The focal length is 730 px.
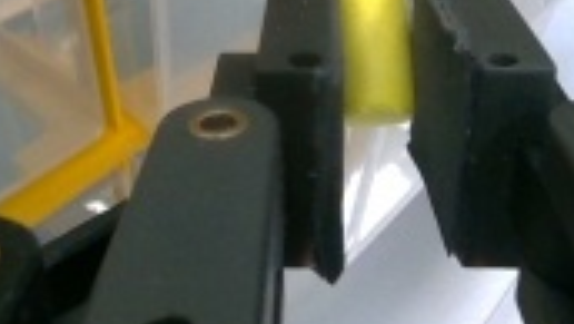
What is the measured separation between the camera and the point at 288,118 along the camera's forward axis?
86 mm

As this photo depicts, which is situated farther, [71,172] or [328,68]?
[71,172]

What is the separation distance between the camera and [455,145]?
0.290ft

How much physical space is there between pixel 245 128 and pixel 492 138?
0.097 feet

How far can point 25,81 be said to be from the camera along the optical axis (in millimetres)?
196

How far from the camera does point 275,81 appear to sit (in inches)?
3.37

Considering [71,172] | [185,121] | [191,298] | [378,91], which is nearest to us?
[191,298]

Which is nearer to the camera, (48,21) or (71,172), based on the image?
(48,21)

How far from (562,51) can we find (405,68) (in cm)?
39.7

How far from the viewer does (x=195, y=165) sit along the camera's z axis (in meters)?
0.073

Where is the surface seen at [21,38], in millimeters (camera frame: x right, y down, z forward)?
(-68, -32, 187)

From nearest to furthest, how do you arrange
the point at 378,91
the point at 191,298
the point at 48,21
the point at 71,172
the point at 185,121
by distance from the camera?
the point at 191,298
the point at 185,121
the point at 378,91
the point at 48,21
the point at 71,172

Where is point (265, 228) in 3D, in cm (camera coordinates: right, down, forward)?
(-0.2, 0.6, 6.6)

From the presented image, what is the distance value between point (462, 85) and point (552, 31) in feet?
1.404

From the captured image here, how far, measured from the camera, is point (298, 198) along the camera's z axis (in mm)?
89

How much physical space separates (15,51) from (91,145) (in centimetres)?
4.5

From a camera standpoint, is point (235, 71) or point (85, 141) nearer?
point (235, 71)

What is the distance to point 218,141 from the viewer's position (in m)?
0.077

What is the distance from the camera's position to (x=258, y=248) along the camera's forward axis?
6.3 cm

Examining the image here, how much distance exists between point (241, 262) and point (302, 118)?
2.8 cm

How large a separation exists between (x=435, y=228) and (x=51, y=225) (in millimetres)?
199

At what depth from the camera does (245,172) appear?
72 millimetres

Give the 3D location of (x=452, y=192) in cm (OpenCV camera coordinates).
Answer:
(2.1, 0.4, 9.0)
